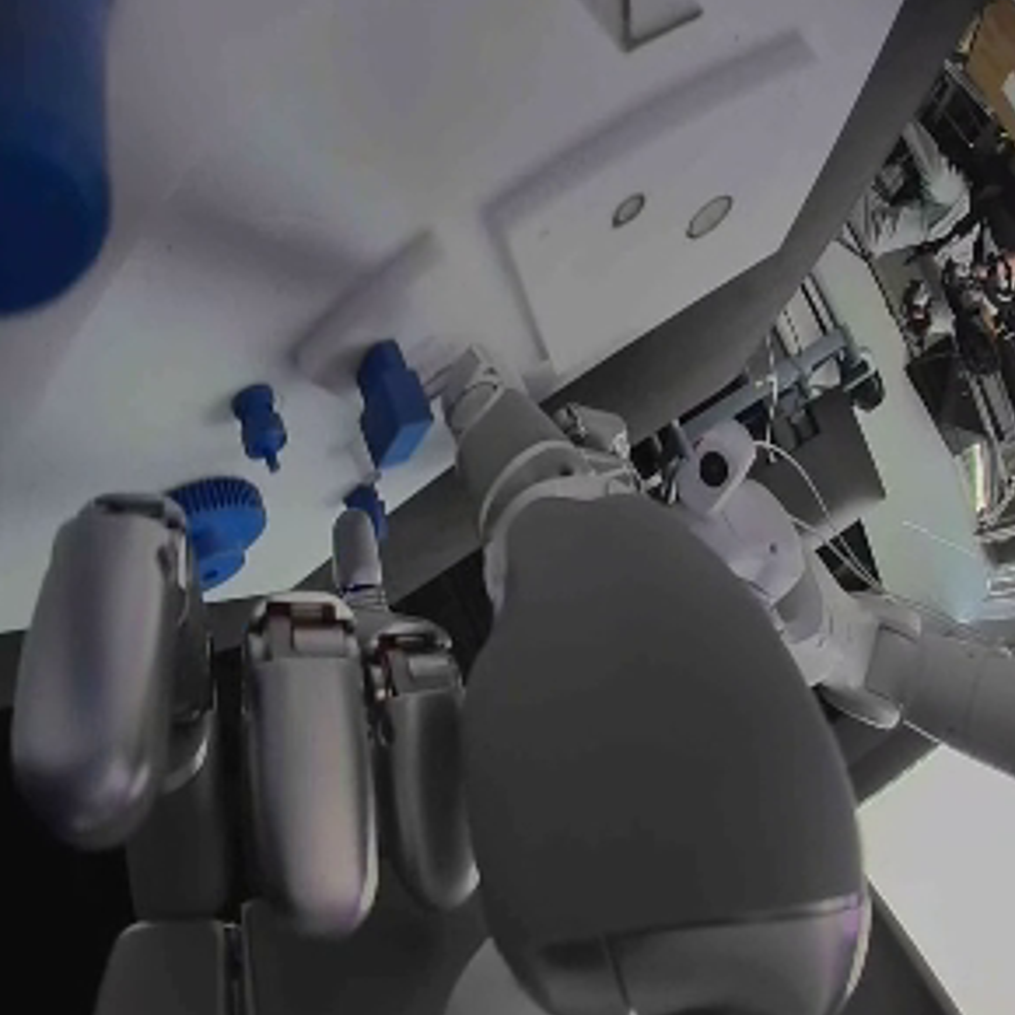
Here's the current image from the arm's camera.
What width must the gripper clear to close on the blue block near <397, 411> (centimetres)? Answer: About 2 centimetres.
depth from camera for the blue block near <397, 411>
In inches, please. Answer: The camera is 5 inches from the blue block near <397, 411>.
